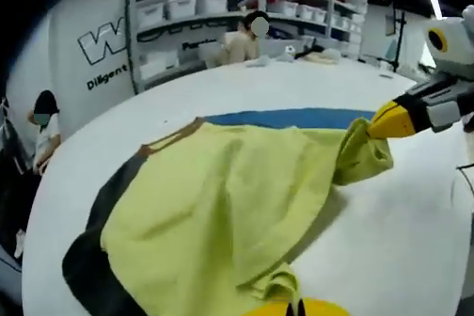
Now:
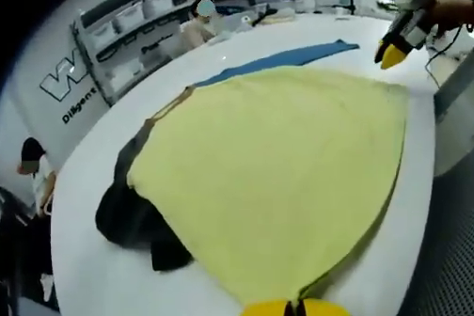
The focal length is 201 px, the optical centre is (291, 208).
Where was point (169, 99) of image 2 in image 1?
[176, 128]
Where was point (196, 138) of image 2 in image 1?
[182, 231]
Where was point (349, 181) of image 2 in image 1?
out of view
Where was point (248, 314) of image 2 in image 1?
on the gripper
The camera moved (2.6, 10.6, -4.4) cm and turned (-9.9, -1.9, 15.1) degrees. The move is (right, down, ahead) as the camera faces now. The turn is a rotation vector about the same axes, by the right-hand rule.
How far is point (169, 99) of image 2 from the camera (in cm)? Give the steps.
Same point in image 1: (176, 128)
Lens distortion: too large to triangulate
Depth by eye ≈ 35.2 cm
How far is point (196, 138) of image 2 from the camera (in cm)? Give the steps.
Same point in image 1: (182, 231)
Lens distortion: too large to triangulate
Depth by eye ≈ 22.2 cm
